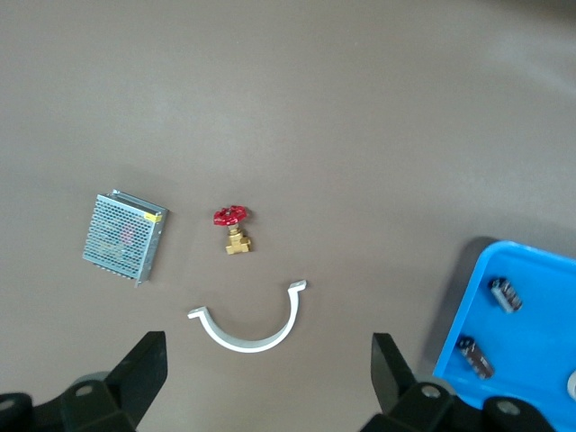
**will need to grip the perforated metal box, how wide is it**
Best guess: 4.3 in.

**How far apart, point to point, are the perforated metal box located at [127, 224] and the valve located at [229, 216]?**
~6.5 in

